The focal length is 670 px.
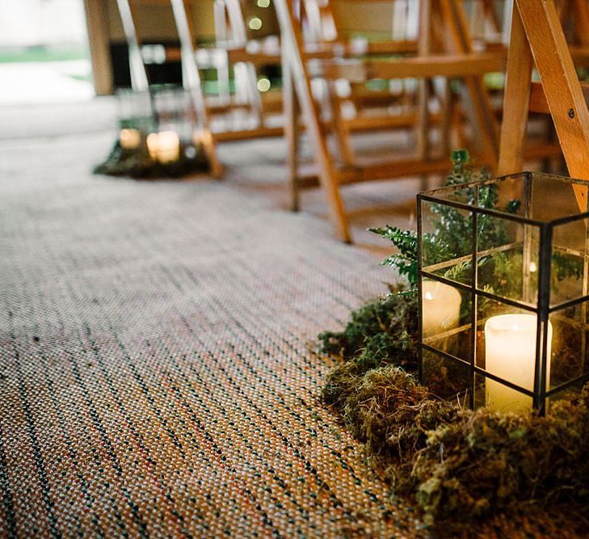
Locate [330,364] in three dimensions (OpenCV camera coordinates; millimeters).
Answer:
(67, 181, 1261)

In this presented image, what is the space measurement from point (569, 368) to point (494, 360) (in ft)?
0.57

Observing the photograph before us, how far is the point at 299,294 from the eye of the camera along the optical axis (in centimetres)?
163

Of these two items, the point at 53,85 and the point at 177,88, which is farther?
the point at 53,85

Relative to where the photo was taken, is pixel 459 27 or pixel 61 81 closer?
pixel 459 27

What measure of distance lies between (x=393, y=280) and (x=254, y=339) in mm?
456

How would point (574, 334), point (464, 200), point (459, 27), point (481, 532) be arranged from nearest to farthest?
point (481, 532), point (574, 334), point (464, 200), point (459, 27)

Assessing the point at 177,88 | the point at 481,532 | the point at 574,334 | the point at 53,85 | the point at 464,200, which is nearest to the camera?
the point at 481,532

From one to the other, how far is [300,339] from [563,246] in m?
0.56

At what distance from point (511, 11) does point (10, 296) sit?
130 cm

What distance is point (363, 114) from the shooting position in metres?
4.20

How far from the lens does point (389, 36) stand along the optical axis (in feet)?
20.7

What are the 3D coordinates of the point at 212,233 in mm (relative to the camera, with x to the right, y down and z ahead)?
(-269, -120, 2193)

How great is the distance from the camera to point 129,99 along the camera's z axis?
11.5 feet

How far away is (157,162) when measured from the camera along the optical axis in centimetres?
309

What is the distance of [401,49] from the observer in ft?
8.87

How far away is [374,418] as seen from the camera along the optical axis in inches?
38.6

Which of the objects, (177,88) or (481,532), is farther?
(177,88)

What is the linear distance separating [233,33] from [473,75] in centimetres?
190

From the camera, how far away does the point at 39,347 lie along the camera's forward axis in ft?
4.50

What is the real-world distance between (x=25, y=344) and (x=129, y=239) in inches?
31.6

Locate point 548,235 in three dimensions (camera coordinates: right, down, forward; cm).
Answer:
(30, -4, 79)

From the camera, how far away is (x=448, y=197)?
1133mm
